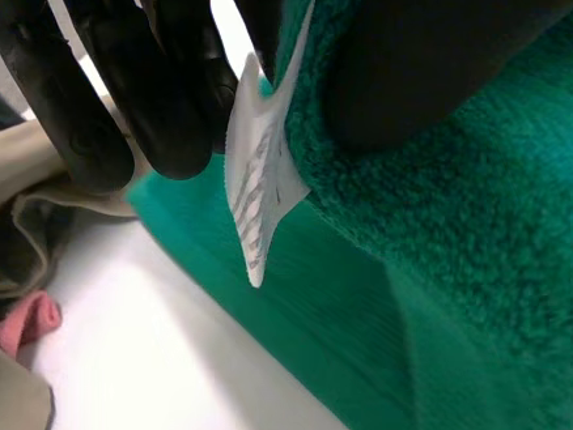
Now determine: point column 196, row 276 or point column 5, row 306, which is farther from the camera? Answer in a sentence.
Point column 5, row 306 is further away.

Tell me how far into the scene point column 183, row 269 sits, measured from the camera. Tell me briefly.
25.1 centimeters from the camera.

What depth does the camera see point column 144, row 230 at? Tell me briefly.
About 28.1 centimeters from the camera.

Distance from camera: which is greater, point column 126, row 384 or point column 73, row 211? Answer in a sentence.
Point column 73, row 211 is further away.

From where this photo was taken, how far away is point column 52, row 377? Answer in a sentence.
Point column 52, row 377 sits about 24.4 centimeters away.

